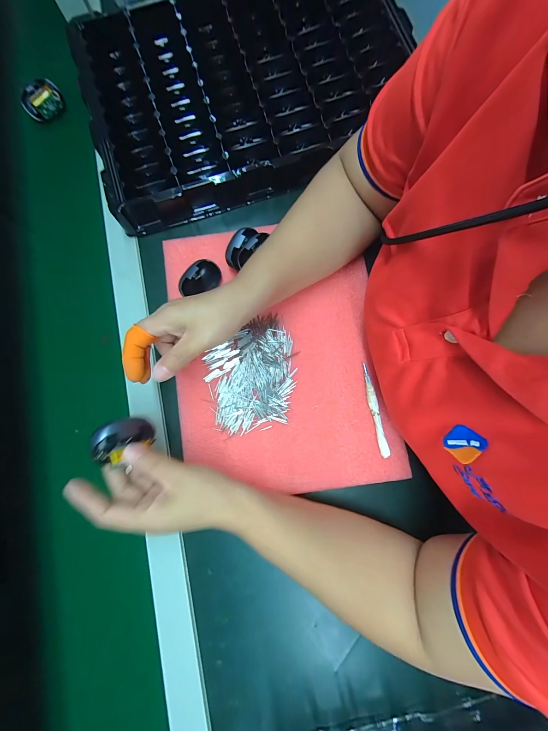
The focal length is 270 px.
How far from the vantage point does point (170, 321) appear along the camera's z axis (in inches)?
9.86

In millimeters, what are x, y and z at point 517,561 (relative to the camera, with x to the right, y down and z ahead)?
(153, 123, 167)

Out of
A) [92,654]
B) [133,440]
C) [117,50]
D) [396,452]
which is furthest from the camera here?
[92,654]

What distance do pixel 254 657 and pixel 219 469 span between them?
8.01 inches

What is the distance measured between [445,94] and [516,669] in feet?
1.186

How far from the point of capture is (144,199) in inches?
13.37

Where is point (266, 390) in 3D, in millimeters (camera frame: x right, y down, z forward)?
(-9, 31, 325)

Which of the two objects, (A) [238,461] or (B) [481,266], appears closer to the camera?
(B) [481,266]

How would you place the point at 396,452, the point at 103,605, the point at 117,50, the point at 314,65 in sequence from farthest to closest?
the point at 103,605 > the point at 117,50 > the point at 314,65 > the point at 396,452

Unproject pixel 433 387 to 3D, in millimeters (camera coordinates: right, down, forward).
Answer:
(129, 18, 213)

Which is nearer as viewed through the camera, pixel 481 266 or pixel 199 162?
pixel 481 266

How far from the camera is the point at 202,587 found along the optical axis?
0.299m

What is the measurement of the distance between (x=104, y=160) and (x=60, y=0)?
0.275m

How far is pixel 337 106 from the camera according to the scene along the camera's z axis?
36.8 centimetres

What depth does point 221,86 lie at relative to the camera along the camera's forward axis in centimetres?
40.3

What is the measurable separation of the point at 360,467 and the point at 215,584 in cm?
21.3

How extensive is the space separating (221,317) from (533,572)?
0.923ft

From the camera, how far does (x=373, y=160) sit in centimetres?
25.1

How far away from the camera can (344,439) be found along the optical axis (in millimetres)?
316

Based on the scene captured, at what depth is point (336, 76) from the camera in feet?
1.218

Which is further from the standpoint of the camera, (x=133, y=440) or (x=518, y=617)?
(x=133, y=440)

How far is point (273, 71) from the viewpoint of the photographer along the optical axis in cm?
37.3

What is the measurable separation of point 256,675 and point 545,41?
0.534 metres
